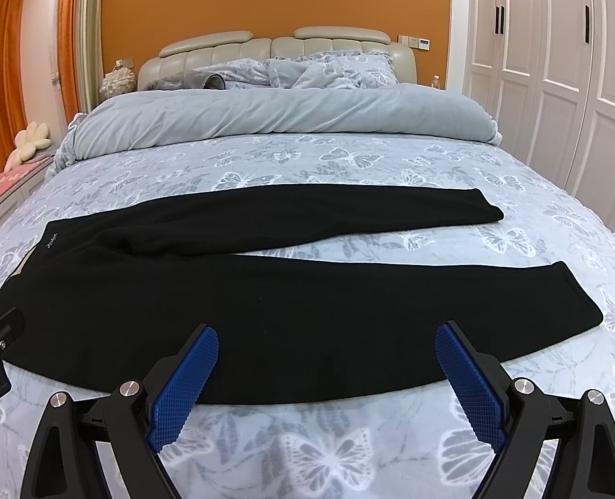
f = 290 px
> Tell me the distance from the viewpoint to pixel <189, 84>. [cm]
113.6 cm.
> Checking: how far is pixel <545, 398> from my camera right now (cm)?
5.4 cm.
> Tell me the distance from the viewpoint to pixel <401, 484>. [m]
0.153 m.
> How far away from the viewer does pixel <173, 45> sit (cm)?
146.7 cm.
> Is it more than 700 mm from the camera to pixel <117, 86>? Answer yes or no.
Yes.
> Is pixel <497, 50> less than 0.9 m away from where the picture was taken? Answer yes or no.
No.
